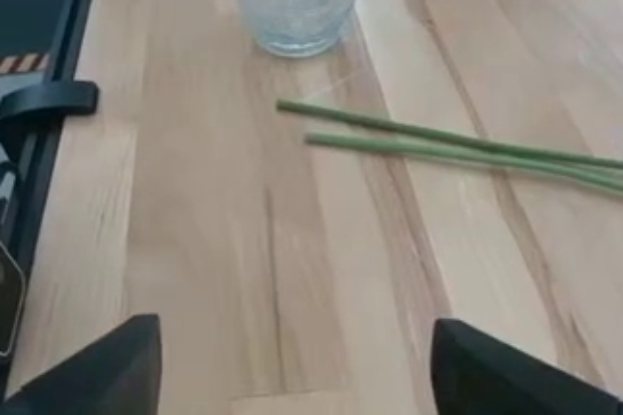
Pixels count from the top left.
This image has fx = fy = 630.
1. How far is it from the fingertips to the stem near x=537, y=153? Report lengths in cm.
25.5
